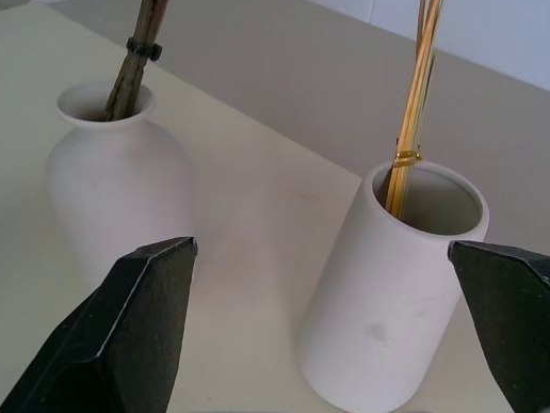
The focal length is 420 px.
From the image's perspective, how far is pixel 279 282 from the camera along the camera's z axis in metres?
0.307

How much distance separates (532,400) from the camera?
0.233 feet

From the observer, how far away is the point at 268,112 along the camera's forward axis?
0.487 metres

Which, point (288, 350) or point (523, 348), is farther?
point (288, 350)

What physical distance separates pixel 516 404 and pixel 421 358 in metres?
0.150

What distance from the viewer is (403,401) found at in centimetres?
24.1

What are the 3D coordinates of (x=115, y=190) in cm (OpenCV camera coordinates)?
(-7.9, -0.8, 21.2)

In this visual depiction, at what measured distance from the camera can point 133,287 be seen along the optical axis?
2.73 inches

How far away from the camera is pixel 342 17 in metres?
0.768

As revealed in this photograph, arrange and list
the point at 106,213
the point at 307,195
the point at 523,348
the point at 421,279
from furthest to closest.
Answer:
the point at 307,195, the point at 106,213, the point at 421,279, the point at 523,348

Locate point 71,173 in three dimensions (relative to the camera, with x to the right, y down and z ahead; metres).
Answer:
(-0.100, -0.016, 0.211)

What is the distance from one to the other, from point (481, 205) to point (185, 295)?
0.140 m

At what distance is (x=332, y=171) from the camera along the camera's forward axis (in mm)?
419

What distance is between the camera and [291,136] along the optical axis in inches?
18.00

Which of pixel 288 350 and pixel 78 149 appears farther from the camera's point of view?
pixel 288 350

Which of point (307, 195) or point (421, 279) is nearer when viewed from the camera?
point (421, 279)

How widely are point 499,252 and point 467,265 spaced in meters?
0.012

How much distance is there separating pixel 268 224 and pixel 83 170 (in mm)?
171

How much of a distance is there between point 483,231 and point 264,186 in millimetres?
240

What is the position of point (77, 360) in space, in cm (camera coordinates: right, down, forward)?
(-2.7, 2.1, 5.8)

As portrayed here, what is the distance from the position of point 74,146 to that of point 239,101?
1.011ft

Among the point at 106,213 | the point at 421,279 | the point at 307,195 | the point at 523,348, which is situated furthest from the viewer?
the point at 307,195

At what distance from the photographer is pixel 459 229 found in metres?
0.188
